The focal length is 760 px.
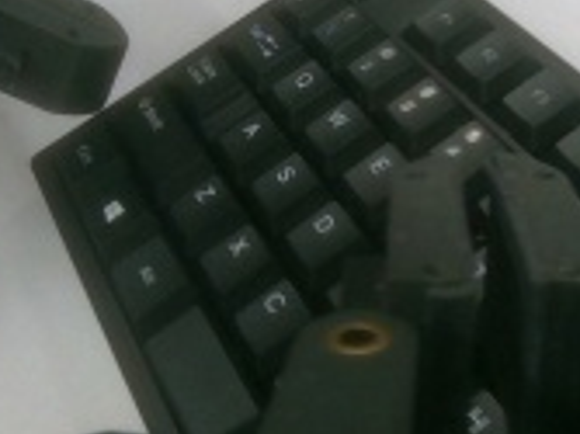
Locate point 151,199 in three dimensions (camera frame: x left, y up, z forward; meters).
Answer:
(0.035, 0.005, 0.201)

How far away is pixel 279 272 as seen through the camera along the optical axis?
173mm

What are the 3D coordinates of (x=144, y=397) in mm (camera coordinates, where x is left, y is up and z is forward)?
(31, -39, 174)

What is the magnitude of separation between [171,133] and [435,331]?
14.8 centimetres

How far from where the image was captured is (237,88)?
20.8 cm

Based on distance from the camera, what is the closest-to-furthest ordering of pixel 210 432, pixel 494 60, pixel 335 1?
pixel 210 432 → pixel 494 60 → pixel 335 1

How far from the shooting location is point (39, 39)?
6.91 inches

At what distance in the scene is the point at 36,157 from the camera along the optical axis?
0.737 ft

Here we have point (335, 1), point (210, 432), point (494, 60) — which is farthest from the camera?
point (335, 1)

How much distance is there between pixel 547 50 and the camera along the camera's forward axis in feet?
0.590

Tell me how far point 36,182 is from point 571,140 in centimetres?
14.5

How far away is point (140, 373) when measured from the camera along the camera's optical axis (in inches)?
7.00

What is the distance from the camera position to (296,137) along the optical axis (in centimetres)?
19.4

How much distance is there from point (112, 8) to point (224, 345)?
0.155m

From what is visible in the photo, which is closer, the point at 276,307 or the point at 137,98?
the point at 276,307

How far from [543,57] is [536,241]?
11.8cm

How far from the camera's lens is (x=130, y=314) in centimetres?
18.4

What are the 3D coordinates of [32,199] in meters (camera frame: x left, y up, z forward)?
(0.075, 0.006, 0.237)

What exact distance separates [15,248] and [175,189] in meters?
0.059

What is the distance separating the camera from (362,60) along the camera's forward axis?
7.71 inches

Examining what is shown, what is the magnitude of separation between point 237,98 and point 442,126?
59mm

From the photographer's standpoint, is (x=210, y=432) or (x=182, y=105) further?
(x=182, y=105)
